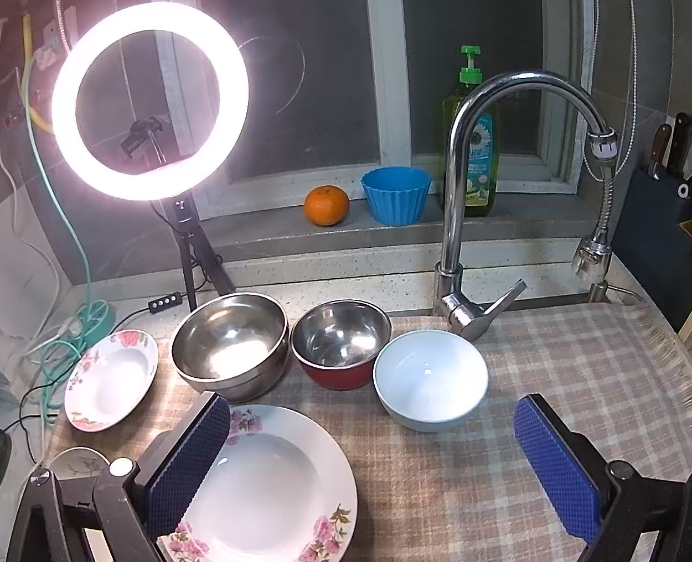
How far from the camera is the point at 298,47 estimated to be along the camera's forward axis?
19.08 inches

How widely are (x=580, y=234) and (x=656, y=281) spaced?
7.00 inches

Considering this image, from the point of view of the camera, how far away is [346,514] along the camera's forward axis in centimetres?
23.7

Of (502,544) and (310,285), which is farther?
(310,285)

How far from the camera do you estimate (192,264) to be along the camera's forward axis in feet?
1.669

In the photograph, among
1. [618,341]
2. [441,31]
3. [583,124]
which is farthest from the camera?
[583,124]

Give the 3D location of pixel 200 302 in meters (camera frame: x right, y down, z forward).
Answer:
(-0.266, 0.037, 0.584)

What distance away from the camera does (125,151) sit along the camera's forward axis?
1.299 feet

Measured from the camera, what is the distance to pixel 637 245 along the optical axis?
45.0 centimetres

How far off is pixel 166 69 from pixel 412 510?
0.726 m

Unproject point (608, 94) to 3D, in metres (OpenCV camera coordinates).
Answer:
(0.461, -0.348, 0.409)

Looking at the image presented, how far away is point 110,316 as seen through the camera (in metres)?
0.561

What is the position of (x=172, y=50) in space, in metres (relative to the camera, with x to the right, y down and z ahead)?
(-0.312, -0.405, 0.442)

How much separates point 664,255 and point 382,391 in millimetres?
519

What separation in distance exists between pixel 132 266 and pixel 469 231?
0.642 m

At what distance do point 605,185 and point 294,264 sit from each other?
1.563ft

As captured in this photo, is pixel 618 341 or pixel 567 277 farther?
pixel 567 277

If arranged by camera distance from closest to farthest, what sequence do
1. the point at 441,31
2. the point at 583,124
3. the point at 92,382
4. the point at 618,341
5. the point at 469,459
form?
the point at 469,459, the point at 618,341, the point at 92,382, the point at 441,31, the point at 583,124

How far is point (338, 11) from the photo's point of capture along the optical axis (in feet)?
1.459

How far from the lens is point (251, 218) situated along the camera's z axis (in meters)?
0.631

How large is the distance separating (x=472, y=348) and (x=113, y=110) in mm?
630

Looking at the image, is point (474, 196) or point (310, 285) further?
point (310, 285)

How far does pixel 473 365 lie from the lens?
0.315m
